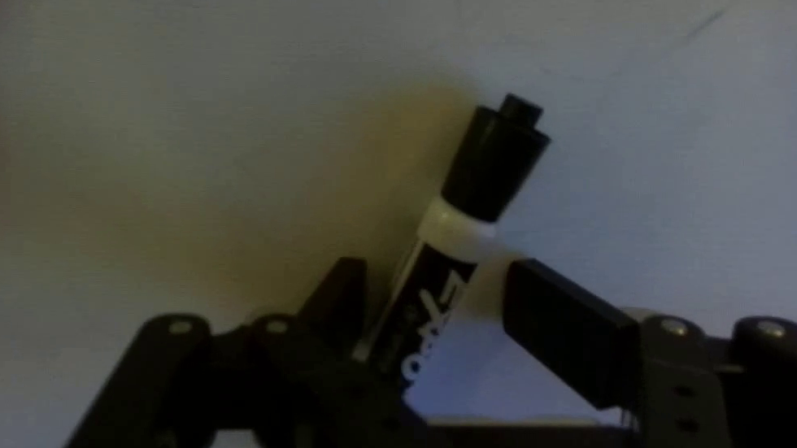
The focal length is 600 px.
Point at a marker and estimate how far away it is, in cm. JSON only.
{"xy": [505, 144], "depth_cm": 13.6}
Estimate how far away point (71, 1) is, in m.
0.138
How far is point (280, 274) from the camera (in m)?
0.165
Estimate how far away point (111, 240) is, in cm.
16.1
